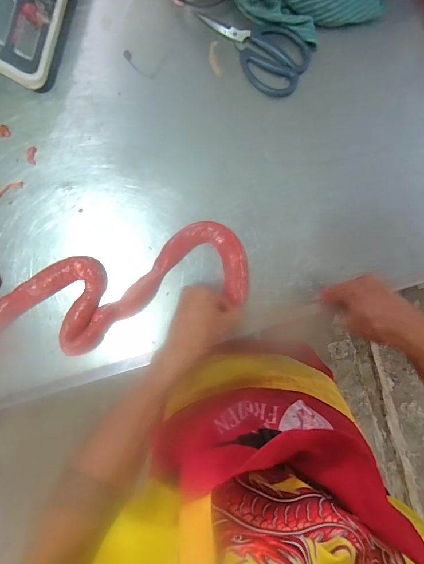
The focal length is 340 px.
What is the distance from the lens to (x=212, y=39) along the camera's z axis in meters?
0.51

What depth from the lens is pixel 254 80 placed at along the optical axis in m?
0.51

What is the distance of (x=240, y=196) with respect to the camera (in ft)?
1.71

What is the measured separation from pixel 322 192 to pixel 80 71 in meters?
0.41

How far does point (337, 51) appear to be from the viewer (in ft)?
1.70

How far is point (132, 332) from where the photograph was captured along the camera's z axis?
53.6cm

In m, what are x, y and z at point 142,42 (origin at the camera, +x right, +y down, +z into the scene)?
(-0.104, -0.359, 0.505)

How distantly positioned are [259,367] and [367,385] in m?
1.08

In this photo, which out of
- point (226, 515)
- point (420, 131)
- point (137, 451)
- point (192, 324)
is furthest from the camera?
point (420, 131)

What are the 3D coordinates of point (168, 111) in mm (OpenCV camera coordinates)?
(-66, -259, 512)

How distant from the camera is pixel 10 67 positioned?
0.45 meters

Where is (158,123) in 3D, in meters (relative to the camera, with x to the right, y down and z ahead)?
(-0.081, -0.241, 0.511)

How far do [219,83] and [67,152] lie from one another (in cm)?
25.1

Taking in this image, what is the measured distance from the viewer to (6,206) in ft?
1.67

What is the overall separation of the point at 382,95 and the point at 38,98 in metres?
0.53

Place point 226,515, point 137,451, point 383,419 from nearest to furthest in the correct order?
point 226,515 → point 137,451 → point 383,419

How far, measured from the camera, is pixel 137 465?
0.35m

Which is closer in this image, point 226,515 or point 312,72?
point 226,515

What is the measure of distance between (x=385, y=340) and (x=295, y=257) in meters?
0.19

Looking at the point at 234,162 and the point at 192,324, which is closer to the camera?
the point at 192,324

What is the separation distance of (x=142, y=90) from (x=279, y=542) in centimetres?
56.4

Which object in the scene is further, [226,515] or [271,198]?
[271,198]

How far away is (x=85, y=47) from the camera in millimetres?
504
